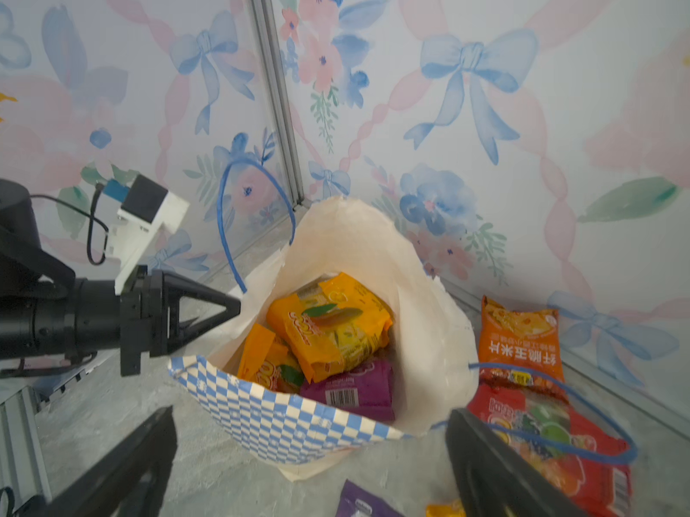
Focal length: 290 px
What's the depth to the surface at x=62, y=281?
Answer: 202 millimetres
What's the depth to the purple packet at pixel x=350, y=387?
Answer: 423 millimetres
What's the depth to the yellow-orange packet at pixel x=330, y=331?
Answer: 442 millimetres
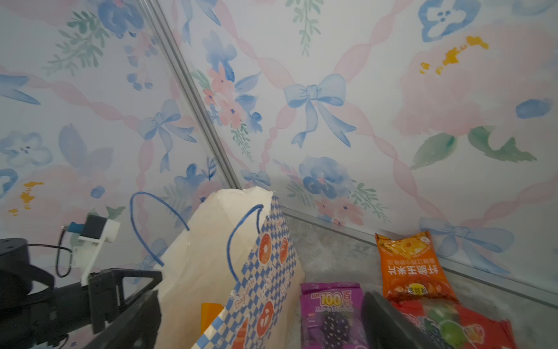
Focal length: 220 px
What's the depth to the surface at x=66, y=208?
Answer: 466 millimetres
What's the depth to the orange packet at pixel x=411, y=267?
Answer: 482 millimetres
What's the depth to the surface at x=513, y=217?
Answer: 418 millimetres
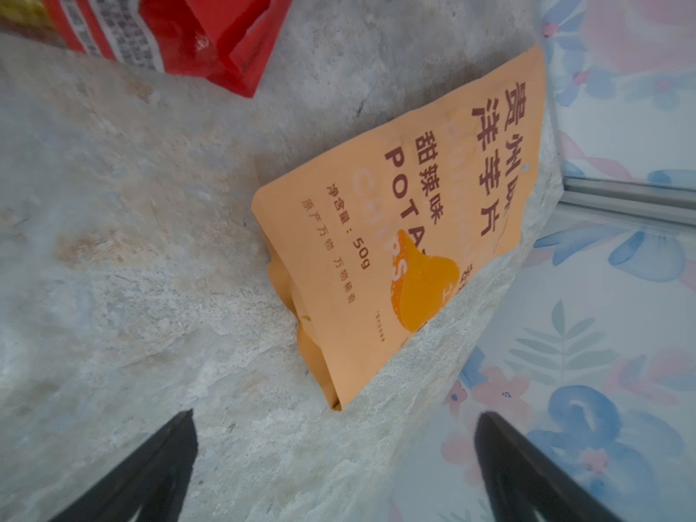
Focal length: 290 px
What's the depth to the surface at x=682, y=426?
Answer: 298 millimetres
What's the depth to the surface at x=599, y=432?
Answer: 329 millimetres
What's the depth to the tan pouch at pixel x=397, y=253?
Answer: 170 millimetres
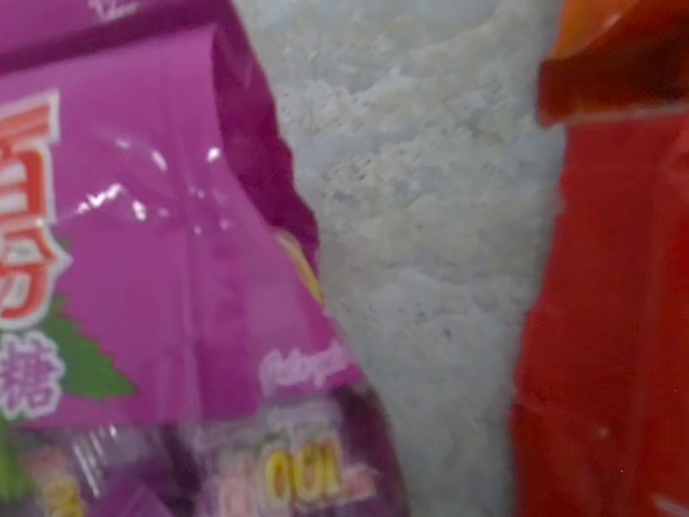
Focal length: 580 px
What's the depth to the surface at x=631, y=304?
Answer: 93 millimetres
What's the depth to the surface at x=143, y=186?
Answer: 70 millimetres
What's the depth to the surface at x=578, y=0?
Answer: 107 millimetres
